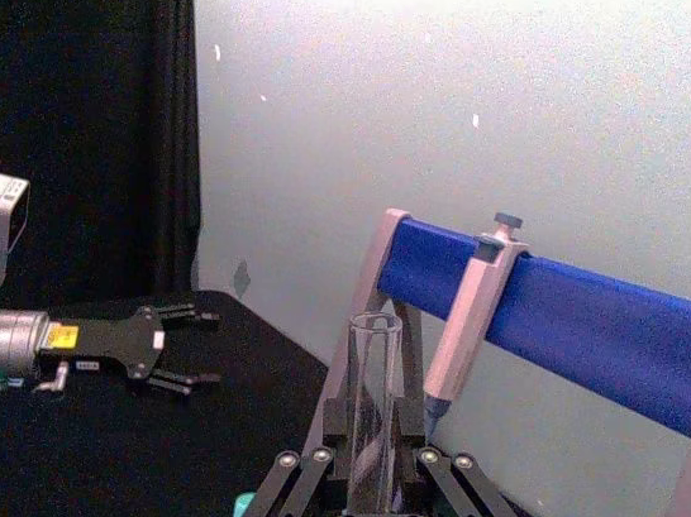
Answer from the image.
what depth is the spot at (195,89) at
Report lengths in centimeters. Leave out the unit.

101.1

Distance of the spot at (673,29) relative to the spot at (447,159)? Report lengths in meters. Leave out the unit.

0.226

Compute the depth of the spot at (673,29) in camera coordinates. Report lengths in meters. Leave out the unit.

0.354

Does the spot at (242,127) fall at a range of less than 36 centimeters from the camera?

No.

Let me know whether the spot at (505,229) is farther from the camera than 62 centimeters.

No.

